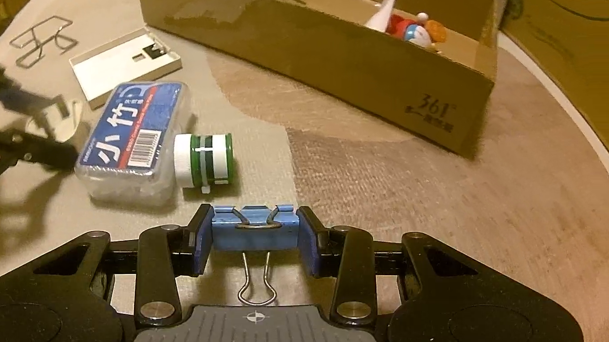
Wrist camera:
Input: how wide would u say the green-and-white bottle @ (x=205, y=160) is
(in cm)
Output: 3.2 centimeters
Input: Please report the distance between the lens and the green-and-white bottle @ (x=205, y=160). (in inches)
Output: 7.1 inches
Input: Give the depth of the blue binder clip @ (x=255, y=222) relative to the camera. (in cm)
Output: 13.1 centimeters
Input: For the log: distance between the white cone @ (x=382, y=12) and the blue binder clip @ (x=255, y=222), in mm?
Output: 240 millimeters
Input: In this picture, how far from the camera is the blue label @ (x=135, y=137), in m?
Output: 0.184 meters
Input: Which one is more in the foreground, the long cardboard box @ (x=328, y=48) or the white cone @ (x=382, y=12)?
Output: the long cardboard box
